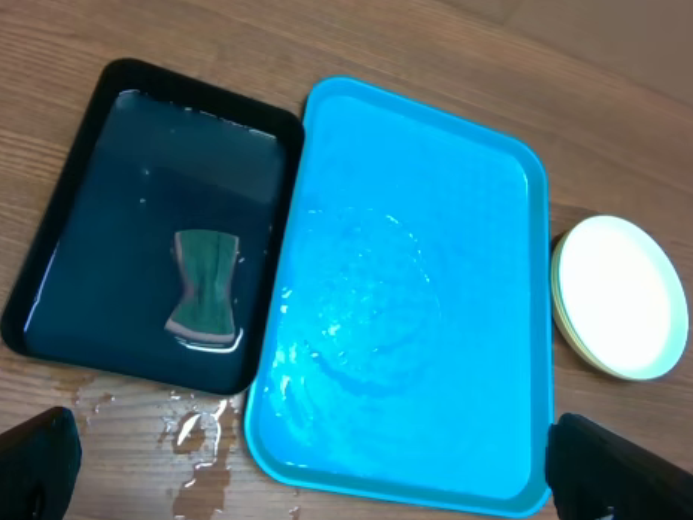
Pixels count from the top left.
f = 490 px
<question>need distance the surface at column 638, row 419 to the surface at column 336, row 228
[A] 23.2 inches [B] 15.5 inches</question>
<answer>[B]</answer>
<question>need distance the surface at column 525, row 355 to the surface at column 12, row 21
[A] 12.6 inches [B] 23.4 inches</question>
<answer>[B]</answer>
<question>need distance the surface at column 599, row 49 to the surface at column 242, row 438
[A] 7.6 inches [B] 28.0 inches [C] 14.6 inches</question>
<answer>[B]</answer>
